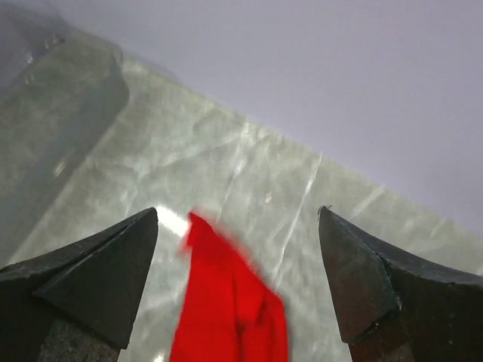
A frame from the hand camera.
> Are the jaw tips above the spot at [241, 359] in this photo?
yes
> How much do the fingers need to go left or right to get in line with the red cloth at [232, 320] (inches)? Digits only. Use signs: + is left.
+0.5
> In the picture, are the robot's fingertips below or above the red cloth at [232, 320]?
above
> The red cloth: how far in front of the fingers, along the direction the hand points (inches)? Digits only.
0.4
